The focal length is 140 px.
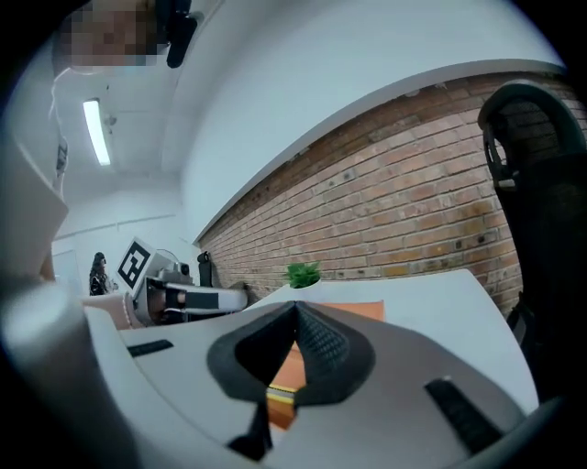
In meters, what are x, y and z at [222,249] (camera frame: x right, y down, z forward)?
(-0.993, 0.218, 1.773)

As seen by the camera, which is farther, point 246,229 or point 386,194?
point 246,229

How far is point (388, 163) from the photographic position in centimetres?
49.5

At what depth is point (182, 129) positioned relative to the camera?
1637 millimetres

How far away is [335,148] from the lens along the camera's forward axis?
627mm

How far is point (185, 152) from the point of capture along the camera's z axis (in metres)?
2.126

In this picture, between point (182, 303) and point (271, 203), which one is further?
point (271, 203)

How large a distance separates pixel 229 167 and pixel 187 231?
2.498 metres

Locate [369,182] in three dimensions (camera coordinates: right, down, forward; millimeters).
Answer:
(338, -232, 565)

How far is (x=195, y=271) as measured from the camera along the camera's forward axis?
102.33 inches

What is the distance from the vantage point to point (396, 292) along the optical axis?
0.366 metres

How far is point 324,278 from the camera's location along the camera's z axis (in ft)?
2.664

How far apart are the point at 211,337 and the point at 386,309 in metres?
0.432

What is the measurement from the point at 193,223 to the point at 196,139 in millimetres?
1369

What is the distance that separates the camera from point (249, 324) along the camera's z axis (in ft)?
0.216

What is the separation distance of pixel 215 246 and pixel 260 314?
2.198m

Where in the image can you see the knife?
(282,395)

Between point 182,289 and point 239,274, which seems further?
point 239,274
